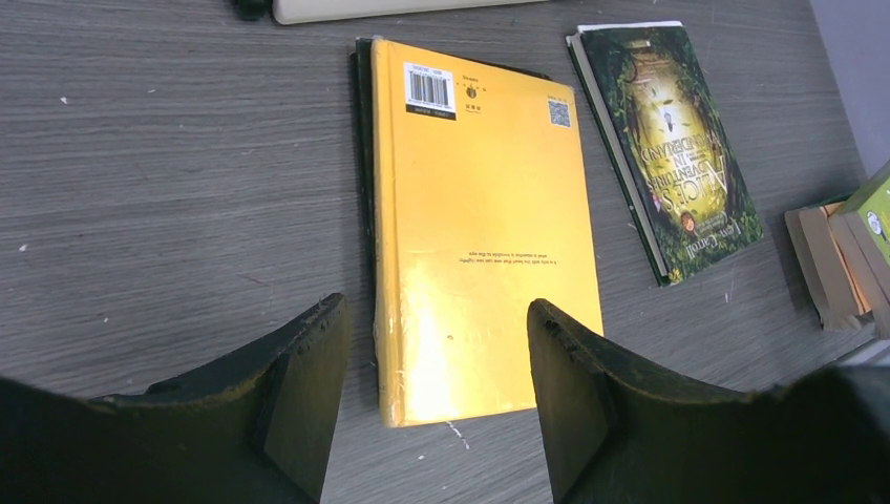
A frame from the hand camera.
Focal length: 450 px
From the camera, how far is the darker book @ column 362, row 158?
0.274 m
The yellow book @ column 472, row 189, length end to end?
0.213 m
What is the true 3D distance from the yellow book @ column 472, row 189 to the darker book @ column 362, row 158?
0.069 m
Which has the larger depth value, the green-gold Alice book @ column 672, row 137 or the yellow book @ column 472, row 189?
the green-gold Alice book
